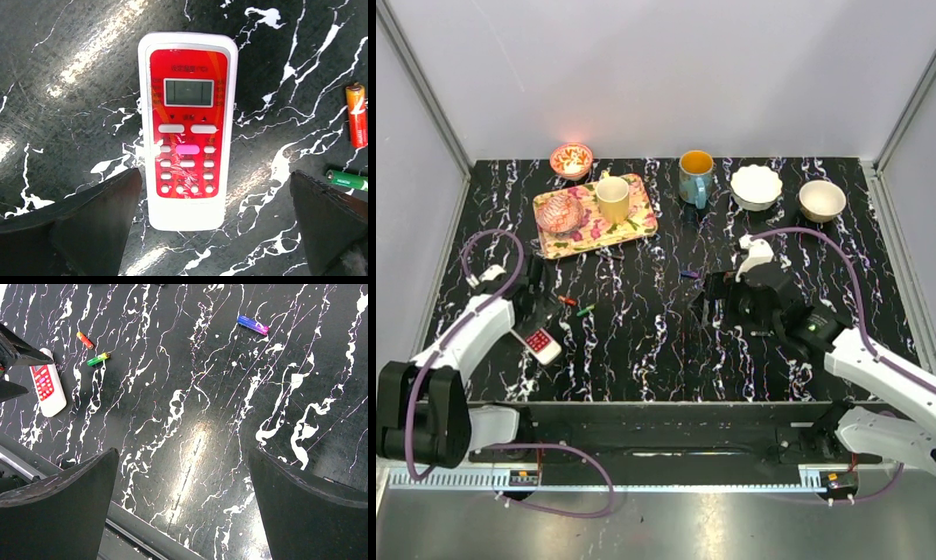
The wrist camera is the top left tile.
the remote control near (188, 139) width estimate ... 5.3 cm
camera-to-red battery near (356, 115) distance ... 17.2 cm
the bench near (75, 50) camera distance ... 14.9 cm
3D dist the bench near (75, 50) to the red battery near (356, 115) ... 17.7 cm
